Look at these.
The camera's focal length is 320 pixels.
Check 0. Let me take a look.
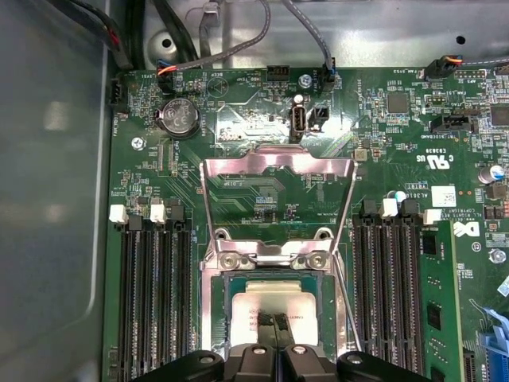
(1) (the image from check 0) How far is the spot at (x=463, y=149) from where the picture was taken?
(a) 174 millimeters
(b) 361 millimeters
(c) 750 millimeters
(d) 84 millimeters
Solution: (a) 174 millimeters
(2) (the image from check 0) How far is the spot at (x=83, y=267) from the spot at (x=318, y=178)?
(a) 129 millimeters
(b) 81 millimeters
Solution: (a) 129 millimeters
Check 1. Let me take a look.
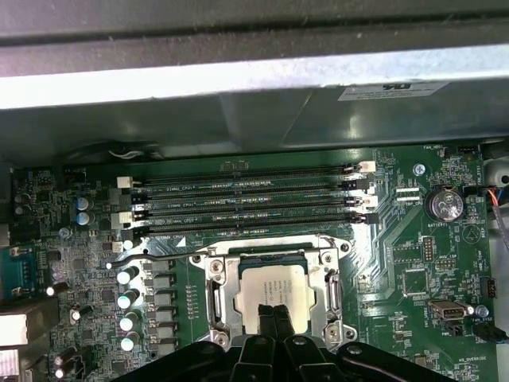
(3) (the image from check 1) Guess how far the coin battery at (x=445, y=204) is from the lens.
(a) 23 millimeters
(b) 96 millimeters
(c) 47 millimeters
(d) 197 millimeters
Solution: (d) 197 millimeters
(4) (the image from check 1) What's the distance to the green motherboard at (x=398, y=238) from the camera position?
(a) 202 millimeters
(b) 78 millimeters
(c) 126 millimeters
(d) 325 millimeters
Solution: (a) 202 millimeters
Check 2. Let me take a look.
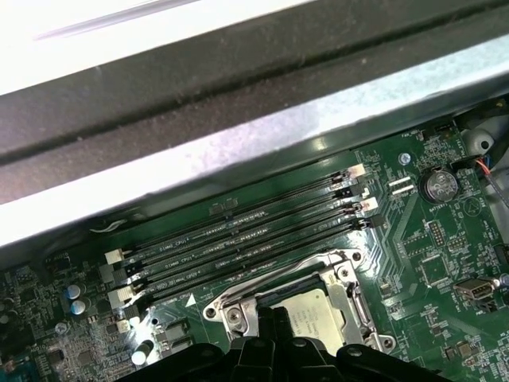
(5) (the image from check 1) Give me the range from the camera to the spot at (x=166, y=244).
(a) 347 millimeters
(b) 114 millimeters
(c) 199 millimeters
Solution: (c) 199 millimeters
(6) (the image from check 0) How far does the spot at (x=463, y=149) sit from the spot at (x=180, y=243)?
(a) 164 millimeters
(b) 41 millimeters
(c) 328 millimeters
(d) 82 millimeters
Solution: (a) 164 millimeters
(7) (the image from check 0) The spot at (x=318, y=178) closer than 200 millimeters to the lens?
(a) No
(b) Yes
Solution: (b) Yes
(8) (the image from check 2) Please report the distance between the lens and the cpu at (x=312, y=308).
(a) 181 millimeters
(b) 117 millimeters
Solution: (a) 181 millimeters
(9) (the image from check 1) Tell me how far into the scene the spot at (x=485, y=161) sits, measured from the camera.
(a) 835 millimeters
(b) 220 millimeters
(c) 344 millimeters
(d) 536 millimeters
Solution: (b) 220 millimeters
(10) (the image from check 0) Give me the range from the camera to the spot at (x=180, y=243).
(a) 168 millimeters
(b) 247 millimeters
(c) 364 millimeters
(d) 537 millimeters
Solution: (a) 168 millimeters
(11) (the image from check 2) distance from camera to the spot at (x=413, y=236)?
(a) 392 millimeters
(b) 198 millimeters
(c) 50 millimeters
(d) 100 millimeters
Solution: (b) 198 millimeters
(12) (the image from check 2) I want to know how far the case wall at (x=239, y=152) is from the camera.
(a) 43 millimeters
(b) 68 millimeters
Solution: (a) 43 millimeters
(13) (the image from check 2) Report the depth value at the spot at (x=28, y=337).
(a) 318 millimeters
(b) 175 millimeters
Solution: (b) 175 millimeters
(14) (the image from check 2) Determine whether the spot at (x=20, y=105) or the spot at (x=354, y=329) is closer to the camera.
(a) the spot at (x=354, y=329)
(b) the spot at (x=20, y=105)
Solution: (b) the spot at (x=20, y=105)
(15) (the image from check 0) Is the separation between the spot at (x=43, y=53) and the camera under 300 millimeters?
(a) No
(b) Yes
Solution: (b) Yes
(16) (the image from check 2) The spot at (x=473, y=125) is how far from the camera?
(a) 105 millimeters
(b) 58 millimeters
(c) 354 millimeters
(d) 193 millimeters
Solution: (d) 193 millimeters
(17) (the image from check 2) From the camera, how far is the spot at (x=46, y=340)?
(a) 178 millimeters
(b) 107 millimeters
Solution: (a) 178 millimeters
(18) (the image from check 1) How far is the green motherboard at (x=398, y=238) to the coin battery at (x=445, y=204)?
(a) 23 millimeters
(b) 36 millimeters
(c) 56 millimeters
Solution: (b) 36 millimeters
